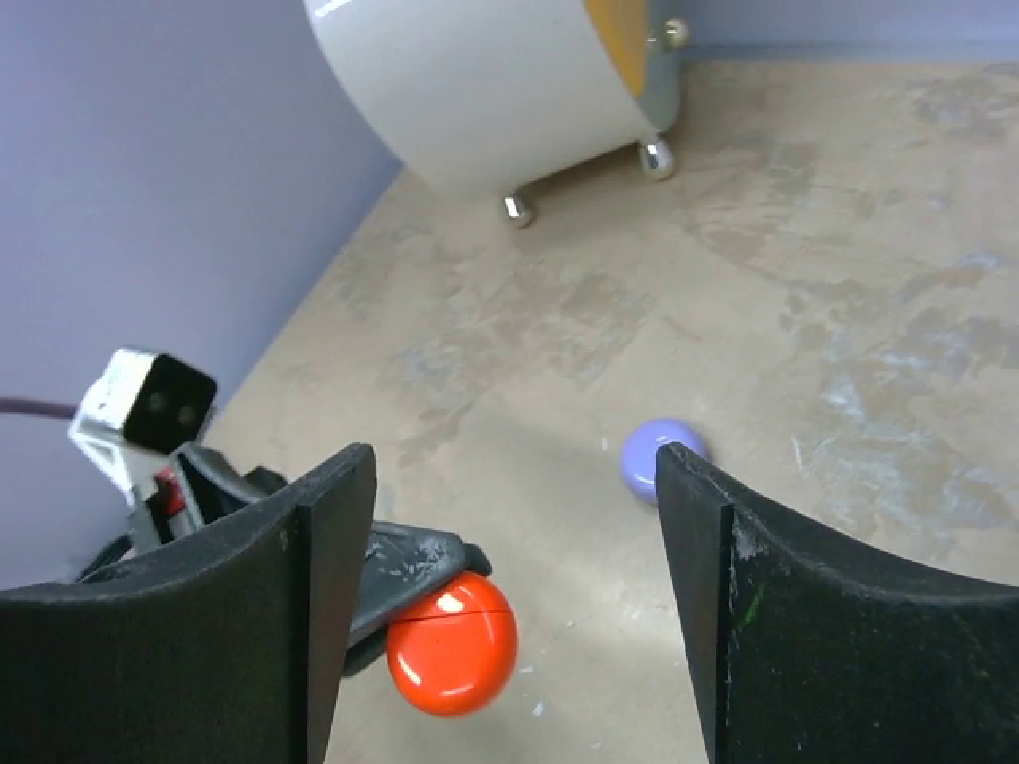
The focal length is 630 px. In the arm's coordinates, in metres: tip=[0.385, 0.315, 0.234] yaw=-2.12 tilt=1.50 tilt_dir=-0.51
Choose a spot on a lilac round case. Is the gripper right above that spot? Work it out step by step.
Lilac round case: pixel (642, 457)
Going straight down, the gripper lands at: (739, 638)
Offset right in the picture: about -0.031 m
Offset up in the picture: about 0.098 m
Picture right, in the arm's axes = (cos(yaw), sin(yaw)) = (cos(-2.12), sin(-2.12)) = (-0.522, -0.853)
Picture up, in the arm's axes = (-sin(yaw), cos(yaw)) = (0.853, -0.522)
Move = offset right * picture right + offset up * picture up = -0.031 * (-0.522, -0.853) + 0.098 * (0.853, -0.522) = (0.100, -0.025) m
New position = tip + move = (0.385, 0.315) + (0.100, -0.025) = (0.485, 0.290) m
Distance to move = sqrt(0.100^2 + (-0.025)^2) = 0.103 m
Lined up (within 0.02 m)? 0.103 >= 0.02, so no
